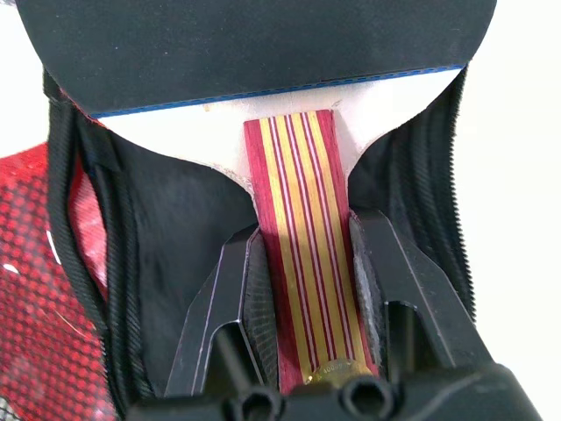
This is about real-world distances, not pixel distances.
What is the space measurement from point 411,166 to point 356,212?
0.136 ft

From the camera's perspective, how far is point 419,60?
9.8cm

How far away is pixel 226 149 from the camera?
3.80 inches

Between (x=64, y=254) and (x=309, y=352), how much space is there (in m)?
0.089

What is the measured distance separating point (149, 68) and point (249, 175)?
0.039m

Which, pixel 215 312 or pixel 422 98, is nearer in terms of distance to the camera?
pixel 215 312

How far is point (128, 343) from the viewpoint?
0.370ft

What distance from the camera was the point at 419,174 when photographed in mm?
117

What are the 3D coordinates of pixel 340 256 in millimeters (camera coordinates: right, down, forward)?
(16, 12, 88)

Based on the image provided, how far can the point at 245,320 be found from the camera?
63 mm

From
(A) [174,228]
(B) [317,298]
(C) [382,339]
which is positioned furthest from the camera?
(A) [174,228]

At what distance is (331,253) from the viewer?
8.7cm

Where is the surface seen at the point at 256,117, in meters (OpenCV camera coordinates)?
(-0.005, -0.026, 0.096)

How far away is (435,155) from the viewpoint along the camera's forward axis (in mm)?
119

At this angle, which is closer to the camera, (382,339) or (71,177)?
(382,339)

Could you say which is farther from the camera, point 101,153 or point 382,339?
point 101,153

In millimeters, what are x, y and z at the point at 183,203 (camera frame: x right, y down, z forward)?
(-30, -2, 113)

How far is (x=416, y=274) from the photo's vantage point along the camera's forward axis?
65mm

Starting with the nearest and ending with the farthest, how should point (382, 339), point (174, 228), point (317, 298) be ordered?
point (382, 339) < point (317, 298) < point (174, 228)

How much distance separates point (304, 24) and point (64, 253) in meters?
0.106

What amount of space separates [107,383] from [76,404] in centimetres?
1.8

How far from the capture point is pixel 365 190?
0.117 m
